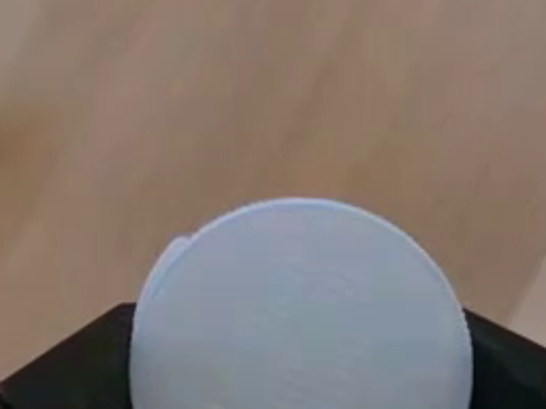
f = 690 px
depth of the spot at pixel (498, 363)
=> 86 mm
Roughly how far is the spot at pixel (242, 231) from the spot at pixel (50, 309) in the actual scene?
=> 94 mm
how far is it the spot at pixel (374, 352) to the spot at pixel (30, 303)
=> 106 mm
